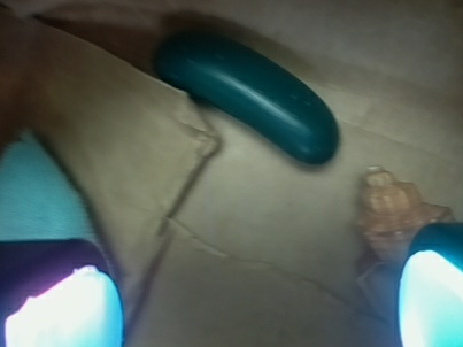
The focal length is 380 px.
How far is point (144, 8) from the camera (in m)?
0.146
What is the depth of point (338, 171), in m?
0.139
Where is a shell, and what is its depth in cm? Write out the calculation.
Pixel: (393, 207)
Endpoints: (359, 230), (417, 188)
Size in pixels = sqrt((417 - 359)**2 + (230 - 188)**2) = 72 px
True size ~ 2.2 cm
Distance from the camera = focal length * true size / size in pixels = 380 * 2.2 / 72 = 11.6 cm
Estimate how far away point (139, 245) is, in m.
0.143
